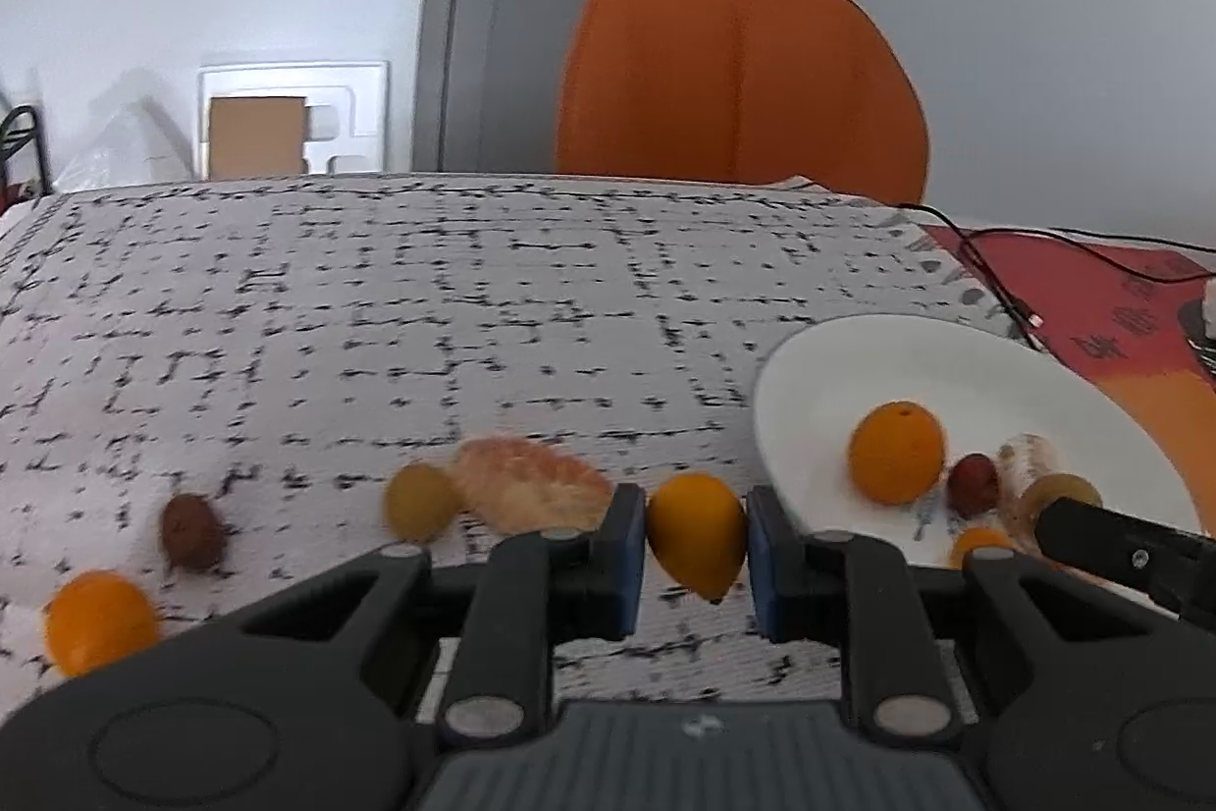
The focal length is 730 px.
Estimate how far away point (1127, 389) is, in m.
0.44
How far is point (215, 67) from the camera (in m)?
1.32
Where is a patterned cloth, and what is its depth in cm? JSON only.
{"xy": [262, 350], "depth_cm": 29.0}
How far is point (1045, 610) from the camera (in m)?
0.08
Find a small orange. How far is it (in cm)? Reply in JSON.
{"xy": [894, 447], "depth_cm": 27.7}
